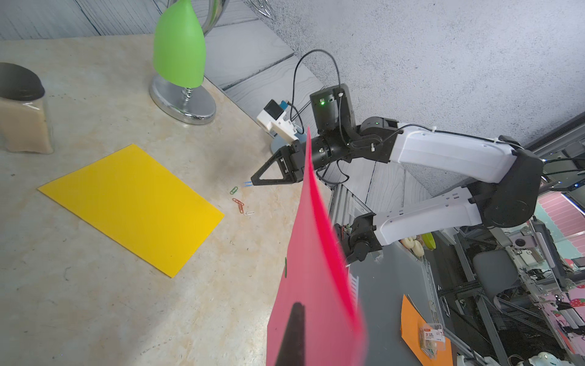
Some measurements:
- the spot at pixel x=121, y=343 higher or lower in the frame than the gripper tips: Lower
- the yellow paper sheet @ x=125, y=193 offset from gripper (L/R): Left by 11.3 in
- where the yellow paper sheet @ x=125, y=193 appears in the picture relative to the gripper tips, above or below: Above
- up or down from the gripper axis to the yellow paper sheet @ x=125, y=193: Down
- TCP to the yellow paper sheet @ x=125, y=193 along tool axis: 9.3 in
